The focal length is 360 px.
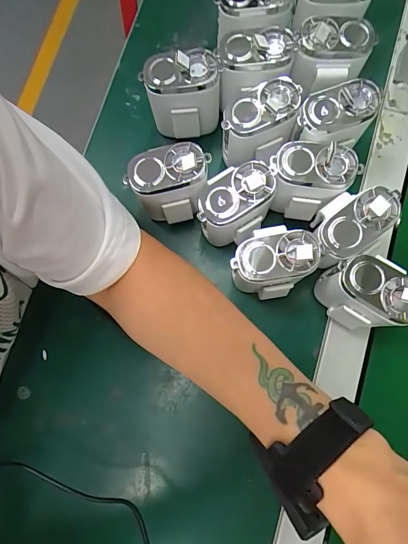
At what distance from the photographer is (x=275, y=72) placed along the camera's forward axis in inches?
12.48

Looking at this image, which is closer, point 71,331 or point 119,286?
point 119,286

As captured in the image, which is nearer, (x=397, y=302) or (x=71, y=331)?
(x=397, y=302)

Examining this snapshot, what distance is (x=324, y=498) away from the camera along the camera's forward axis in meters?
0.185

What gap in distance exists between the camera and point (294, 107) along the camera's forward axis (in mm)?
311

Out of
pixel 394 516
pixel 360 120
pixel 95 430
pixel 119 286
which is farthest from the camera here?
pixel 95 430

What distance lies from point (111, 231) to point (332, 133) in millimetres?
207

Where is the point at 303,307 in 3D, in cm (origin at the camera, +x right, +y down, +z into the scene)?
(10.1, 3.6, 36.8)

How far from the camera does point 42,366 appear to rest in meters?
0.364

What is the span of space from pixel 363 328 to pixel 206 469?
20.0 cm

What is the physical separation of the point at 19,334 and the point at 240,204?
254mm

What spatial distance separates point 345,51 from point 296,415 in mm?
304

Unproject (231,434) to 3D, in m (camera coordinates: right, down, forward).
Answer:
(0.025, 0.153, 0.342)

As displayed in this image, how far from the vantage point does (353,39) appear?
32.7 centimetres

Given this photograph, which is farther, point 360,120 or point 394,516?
point 360,120

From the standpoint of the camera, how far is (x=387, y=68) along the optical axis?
404mm

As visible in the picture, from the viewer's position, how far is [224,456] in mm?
341

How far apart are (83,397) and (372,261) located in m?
0.293

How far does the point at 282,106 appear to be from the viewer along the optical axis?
12.49 inches

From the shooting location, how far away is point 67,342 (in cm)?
36.4

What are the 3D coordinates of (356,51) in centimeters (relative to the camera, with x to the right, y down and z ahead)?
(13.4, -19.4, 32.1)

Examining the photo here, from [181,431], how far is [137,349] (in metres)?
0.089

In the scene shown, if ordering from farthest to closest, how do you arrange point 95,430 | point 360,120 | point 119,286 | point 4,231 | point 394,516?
point 95,430
point 360,120
point 119,286
point 4,231
point 394,516
